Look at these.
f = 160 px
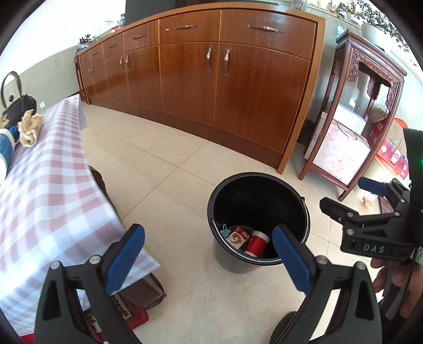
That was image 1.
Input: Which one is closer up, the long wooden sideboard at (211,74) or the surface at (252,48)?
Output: the surface at (252,48)
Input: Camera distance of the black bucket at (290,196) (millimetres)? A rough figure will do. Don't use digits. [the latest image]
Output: three hundred eighty-four millimetres
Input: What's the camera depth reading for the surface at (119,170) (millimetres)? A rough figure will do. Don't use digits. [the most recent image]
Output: seven hundred forty-two millimetres
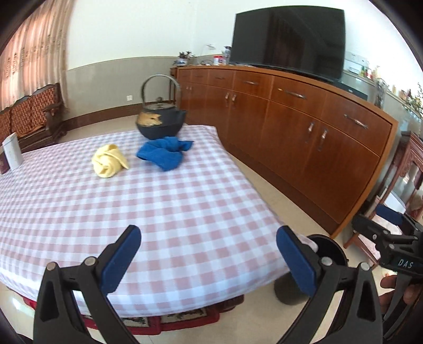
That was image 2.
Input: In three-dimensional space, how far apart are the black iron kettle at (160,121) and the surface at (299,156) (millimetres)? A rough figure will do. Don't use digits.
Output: eight hundred eight millimetres
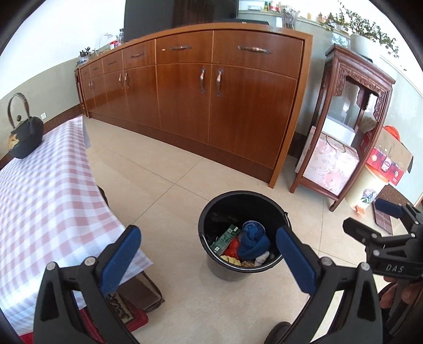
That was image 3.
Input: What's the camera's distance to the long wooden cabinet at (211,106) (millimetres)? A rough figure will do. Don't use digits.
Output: seven hundred forty-one millimetres
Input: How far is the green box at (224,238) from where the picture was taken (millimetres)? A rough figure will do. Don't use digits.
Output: five hundred twelve millimetres
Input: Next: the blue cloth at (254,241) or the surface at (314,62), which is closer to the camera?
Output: the blue cloth at (254,241)
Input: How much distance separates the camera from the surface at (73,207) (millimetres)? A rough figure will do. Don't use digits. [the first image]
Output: eighty-six millimetres
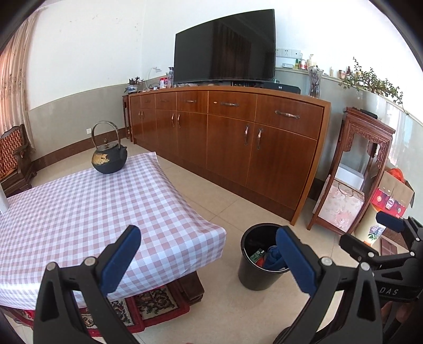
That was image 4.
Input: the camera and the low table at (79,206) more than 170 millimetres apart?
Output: yes
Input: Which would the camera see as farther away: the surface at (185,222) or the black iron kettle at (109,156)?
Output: the black iron kettle at (109,156)
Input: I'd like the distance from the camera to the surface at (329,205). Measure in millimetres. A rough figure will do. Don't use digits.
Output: seven hundred fifty-nine millimetres
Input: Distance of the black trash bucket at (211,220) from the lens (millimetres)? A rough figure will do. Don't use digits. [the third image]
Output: four hundred sixty-one millimetres
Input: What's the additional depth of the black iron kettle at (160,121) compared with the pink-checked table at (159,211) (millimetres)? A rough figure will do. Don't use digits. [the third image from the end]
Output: one hundred fifty-five millimetres
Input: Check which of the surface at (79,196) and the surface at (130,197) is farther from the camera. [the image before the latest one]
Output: the surface at (130,197)
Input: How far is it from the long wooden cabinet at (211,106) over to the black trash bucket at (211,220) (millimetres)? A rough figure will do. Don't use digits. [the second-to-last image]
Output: five hundred fifty-seven millimetres
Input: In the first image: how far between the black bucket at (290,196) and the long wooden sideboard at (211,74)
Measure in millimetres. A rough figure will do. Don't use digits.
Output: six hundred nineteen millimetres
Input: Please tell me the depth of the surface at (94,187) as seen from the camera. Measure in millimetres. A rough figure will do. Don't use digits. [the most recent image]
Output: four hundred fifty-two millimetres
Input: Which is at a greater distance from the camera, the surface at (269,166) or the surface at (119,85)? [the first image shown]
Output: the surface at (119,85)
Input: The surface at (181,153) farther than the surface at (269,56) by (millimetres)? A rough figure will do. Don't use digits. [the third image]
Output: five hundred sixty-nine millimetres
